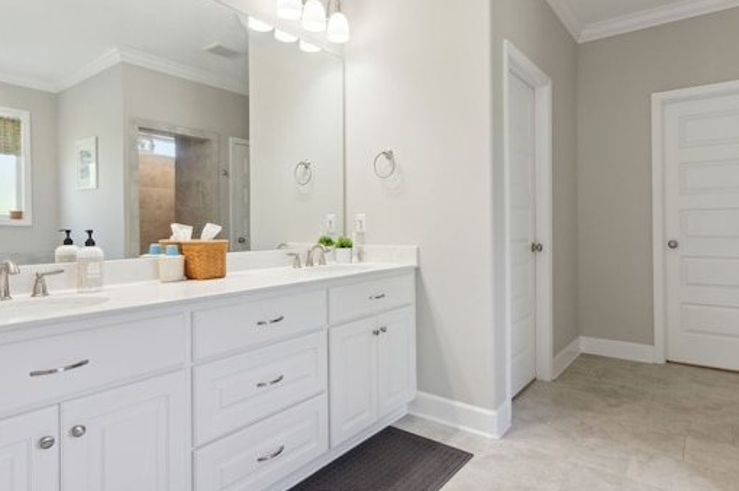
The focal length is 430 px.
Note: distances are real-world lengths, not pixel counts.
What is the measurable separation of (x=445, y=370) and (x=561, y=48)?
255 cm

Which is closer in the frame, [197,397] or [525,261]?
[197,397]

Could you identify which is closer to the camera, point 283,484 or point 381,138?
point 283,484

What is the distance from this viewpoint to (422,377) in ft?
8.08

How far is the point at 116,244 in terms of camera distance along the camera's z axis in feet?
5.97

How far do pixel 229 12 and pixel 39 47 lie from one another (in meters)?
0.84

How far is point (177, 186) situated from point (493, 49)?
1.68 metres

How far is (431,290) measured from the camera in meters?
2.41

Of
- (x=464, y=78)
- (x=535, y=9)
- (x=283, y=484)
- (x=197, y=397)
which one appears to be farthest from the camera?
(x=535, y=9)

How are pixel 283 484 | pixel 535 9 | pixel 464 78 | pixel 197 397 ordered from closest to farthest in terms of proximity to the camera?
pixel 197 397 → pixel 283 484 → pixel 464 78 → pixel 535 9

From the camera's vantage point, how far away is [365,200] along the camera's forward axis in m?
2.65

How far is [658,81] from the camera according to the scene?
10.4 feet

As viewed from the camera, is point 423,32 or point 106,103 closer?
point 106,103

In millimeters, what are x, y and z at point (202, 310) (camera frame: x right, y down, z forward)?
(-539, 210, 1460)

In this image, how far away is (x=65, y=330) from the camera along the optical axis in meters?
1.18

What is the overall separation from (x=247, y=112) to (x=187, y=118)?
333 mm

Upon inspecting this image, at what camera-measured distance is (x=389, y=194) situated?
2.55 meters

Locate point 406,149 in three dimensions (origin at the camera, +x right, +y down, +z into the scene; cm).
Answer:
(22, -55, 246)

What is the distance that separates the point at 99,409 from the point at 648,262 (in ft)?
11.7

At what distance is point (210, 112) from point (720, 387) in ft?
11.7

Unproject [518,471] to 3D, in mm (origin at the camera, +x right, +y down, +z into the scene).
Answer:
(662, 1000, 1903)

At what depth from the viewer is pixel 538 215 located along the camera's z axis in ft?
9.74

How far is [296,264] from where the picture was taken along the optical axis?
7.99 feet
